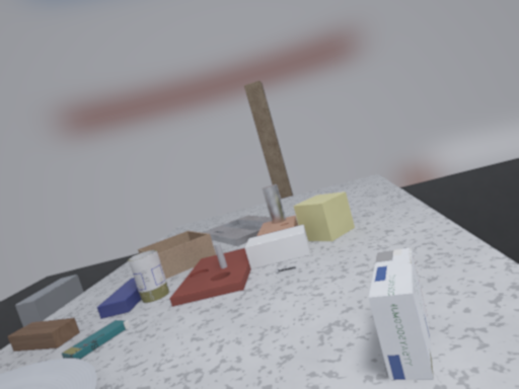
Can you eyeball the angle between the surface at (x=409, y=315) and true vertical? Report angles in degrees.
0
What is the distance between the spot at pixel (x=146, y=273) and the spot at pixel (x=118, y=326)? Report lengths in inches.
3.7
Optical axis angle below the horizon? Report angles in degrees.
7
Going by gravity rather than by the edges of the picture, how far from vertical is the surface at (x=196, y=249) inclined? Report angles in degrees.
0
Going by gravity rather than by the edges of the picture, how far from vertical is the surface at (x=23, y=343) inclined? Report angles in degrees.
0
